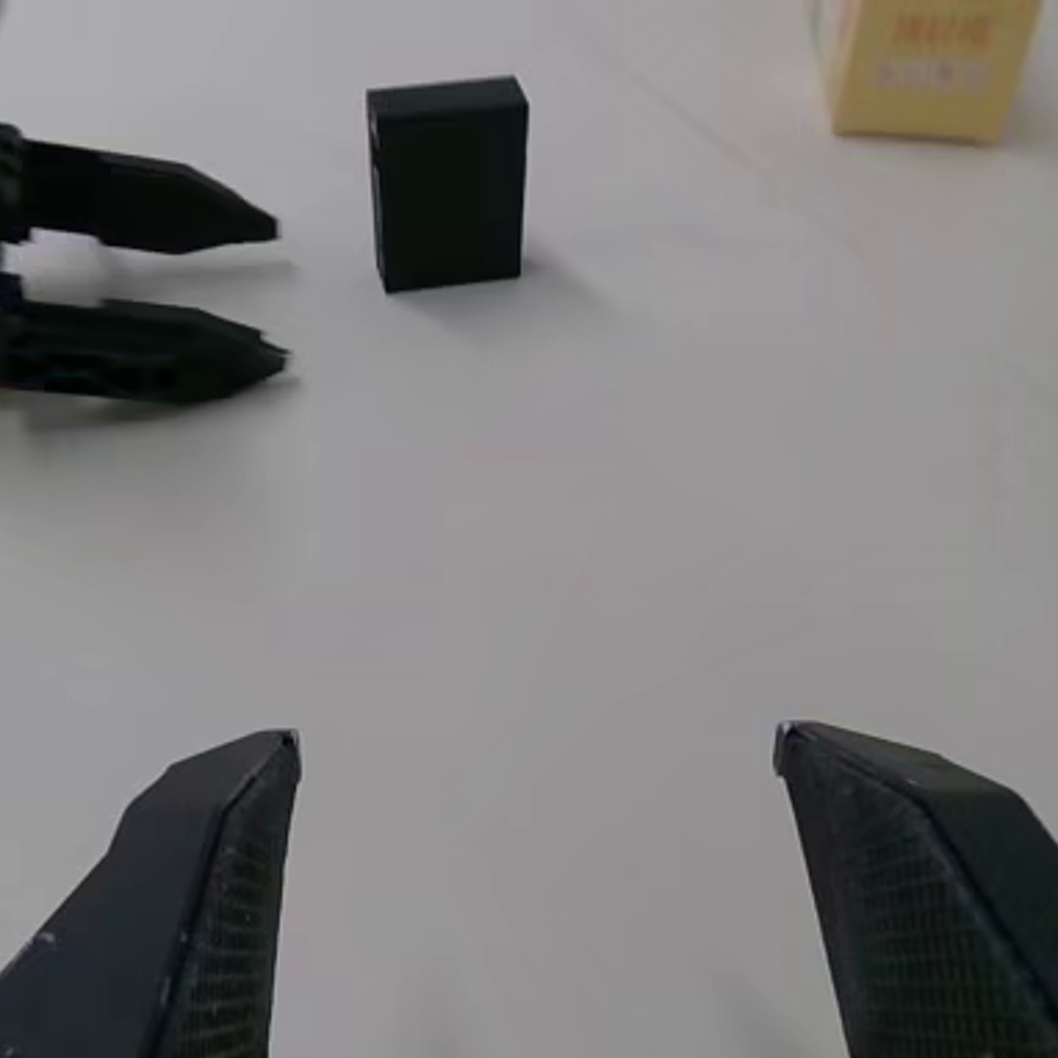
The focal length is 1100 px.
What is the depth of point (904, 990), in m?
0.075
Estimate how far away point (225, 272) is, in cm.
34.9
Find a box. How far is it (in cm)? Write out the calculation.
Pixel: (450, 181)
Edge pixels: (445, 85), (458, 284)
Size in the image = √((458 - 445)² + (284 - 85)²) = 199 px
Actual size ≈ 5.6 cm
Distance from the camera = focal length × actual size / size in the image = 1100 × 5.6 / 199 = 31.0 cm
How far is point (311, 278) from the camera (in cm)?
34.6
